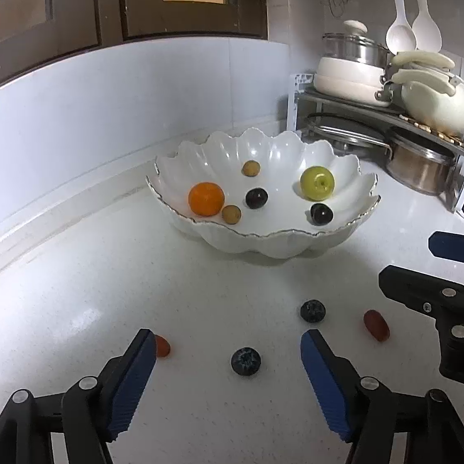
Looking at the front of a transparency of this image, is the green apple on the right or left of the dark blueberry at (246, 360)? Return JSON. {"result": "right"}
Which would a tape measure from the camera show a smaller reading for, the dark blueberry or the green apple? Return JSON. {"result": "the dark blueberry"}
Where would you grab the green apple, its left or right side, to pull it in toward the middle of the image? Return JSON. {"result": "left"}
